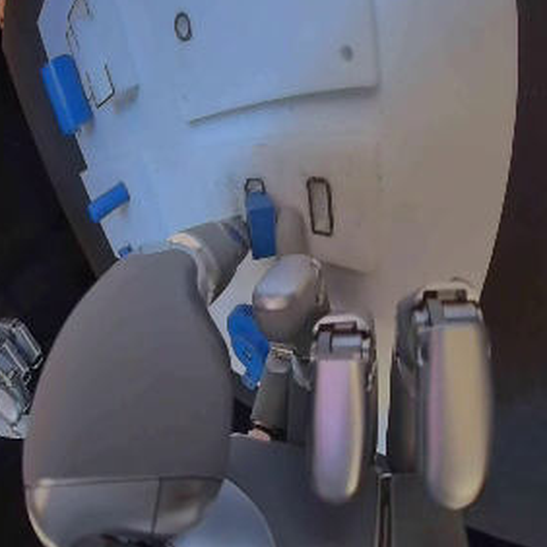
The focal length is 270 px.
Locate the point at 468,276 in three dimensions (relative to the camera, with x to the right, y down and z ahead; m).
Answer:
(0.091, 0.000, 0.106)

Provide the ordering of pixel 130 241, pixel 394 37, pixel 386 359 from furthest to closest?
pixel 130 241
pixel 386 359
pixel 394 37

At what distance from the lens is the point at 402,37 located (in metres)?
0.077

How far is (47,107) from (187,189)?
0.319 meters

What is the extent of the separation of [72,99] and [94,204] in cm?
8.6

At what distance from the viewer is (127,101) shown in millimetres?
168

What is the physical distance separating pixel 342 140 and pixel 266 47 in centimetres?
4.5

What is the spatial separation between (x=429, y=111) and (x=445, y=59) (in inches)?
0.68

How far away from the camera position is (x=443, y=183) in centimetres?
9.5

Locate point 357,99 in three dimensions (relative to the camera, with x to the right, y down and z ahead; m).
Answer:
(0.035, -0.056, 0.097)

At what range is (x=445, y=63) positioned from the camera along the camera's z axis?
0.242ft

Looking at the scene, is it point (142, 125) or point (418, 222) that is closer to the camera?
point (418, 222)

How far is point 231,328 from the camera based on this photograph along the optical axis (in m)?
0.221

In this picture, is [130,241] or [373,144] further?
[130,241]

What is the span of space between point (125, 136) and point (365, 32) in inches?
7.68

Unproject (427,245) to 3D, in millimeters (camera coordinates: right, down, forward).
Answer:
(71, -11, 111)

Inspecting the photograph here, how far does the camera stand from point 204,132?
0.478ft

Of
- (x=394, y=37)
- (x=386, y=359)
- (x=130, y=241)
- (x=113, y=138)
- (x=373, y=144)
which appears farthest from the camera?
(x=130, y=241)

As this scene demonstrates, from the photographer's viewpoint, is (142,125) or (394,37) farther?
(142,125)

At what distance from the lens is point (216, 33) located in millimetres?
104

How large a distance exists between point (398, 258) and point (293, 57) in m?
0.087

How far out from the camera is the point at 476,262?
101 millimetres

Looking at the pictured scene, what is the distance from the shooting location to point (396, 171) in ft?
0.340
